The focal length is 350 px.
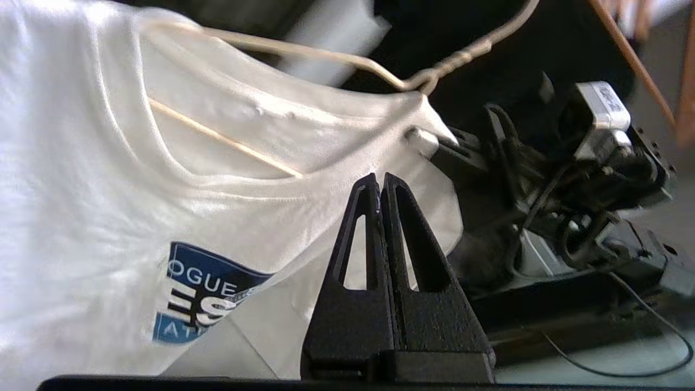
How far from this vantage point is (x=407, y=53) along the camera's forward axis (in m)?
0.695
